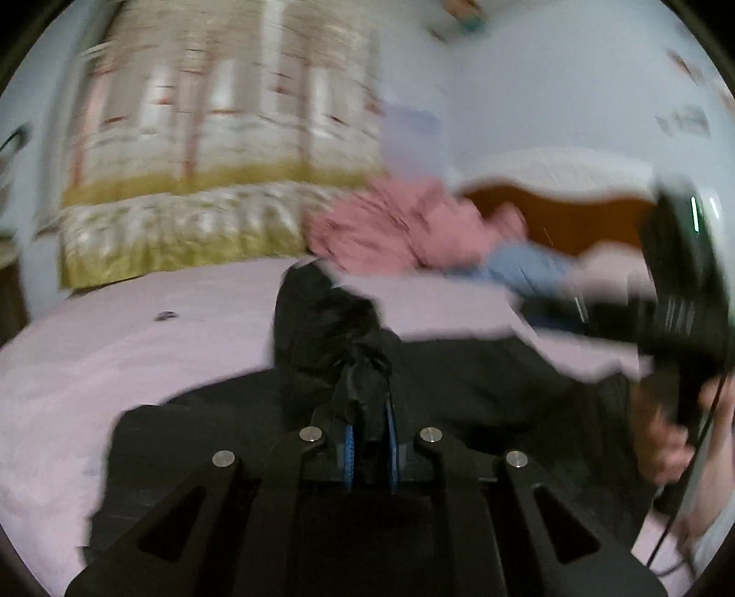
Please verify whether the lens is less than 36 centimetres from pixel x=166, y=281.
no
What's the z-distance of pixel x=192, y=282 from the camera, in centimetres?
81.1 centimetres or so.
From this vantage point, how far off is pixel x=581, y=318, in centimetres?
Looks like 11.5 centimetres.
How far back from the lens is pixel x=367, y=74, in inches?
It's 42.1 inches away.
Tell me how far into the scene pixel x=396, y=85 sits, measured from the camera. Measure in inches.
The depth is 46.4 inches.
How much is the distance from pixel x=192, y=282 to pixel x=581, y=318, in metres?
It comes to 0.980 metres.
